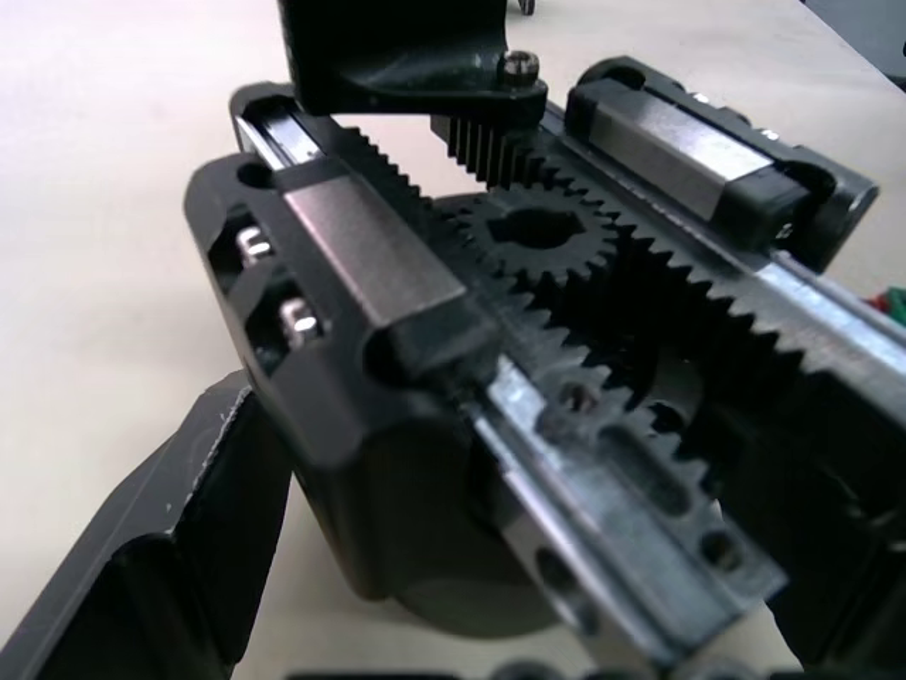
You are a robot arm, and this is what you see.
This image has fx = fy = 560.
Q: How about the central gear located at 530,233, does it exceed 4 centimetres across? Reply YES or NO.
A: NO.
